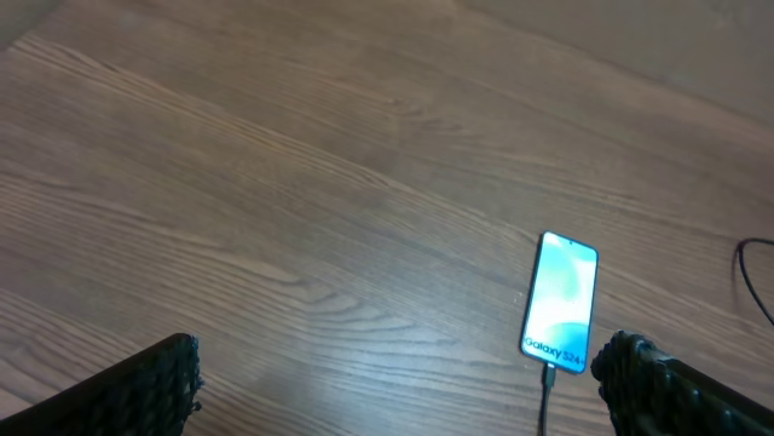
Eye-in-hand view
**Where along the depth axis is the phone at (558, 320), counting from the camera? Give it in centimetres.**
about 45.0 centimetres

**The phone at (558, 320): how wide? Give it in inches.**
about 2.9 inches

